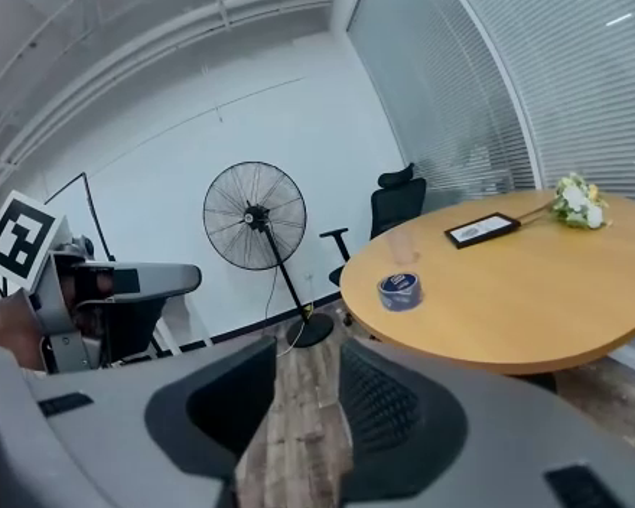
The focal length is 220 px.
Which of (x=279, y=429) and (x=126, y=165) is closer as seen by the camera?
(x=279, y=429)

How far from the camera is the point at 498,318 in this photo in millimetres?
289

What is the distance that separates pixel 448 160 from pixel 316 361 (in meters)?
1.55

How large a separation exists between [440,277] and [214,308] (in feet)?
6.62

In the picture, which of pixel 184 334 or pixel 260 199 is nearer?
pixel 260 199

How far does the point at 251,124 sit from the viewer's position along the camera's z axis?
1670 mm

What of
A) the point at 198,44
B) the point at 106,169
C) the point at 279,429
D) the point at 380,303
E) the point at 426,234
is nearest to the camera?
the point at 380,303

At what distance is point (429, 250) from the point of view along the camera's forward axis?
63.6cm

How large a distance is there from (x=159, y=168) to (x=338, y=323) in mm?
2117

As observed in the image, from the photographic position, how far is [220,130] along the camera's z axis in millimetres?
1648

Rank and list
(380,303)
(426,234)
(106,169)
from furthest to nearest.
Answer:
(106,169), (426,234), (380,303)

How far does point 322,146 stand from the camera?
1.76m

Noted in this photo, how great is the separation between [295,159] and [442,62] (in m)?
1.30

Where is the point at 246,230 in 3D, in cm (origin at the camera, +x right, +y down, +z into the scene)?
(-52.2, -17.0, 153.5)

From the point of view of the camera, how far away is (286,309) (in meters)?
2.06

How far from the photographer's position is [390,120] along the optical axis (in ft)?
5.12

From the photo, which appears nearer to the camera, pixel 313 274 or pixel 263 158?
pixel 263 158

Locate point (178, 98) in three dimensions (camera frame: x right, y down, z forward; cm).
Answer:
(-131.2, -144.6, 152.4)

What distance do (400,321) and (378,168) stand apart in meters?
1.67

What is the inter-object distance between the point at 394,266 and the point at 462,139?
0.97 meters

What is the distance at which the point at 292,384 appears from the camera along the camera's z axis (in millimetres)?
1264

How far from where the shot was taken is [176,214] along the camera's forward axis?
1.75 meters

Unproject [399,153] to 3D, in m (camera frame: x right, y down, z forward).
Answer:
(0.700, -0.835, 1.674)
